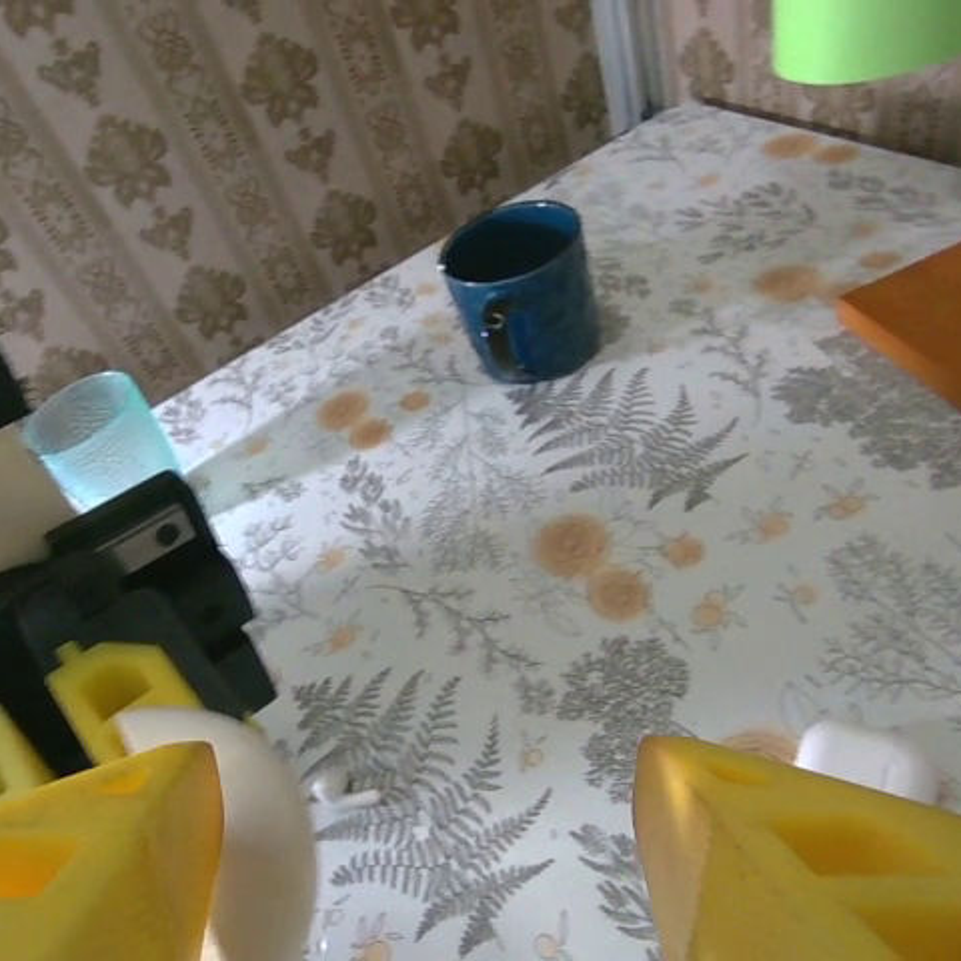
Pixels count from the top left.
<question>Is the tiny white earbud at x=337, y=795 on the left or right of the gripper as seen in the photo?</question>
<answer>Going by the photo, left.</answer>
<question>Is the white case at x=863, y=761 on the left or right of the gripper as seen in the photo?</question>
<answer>Going by the photo, right.</answer>
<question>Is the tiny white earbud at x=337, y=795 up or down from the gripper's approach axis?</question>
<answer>Move the gripper down.</answer>
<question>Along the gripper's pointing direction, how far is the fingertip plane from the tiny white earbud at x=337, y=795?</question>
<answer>Roughly 19.1 centimeters.</answer>
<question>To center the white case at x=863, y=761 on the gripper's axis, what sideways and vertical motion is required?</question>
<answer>Go 15.9 centimeters right and 13.6 centimeters down.</answer>
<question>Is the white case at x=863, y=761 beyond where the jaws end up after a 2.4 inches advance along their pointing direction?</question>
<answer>Yes</answer>
